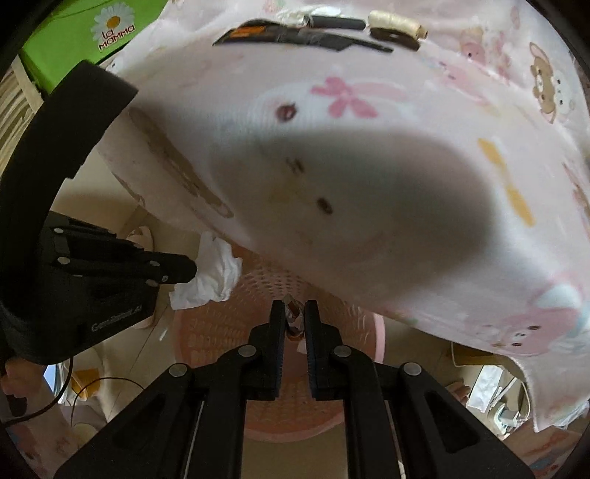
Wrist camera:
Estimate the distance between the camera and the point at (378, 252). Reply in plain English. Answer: Maybe 0.077 m.
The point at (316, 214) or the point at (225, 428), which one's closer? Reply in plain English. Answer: The point at (225, 428) is in front.
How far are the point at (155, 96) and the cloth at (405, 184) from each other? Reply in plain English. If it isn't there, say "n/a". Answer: Approximately 0.113 m.
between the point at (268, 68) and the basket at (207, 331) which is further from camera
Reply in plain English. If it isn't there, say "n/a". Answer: The more distant is the basket at (207, 331).
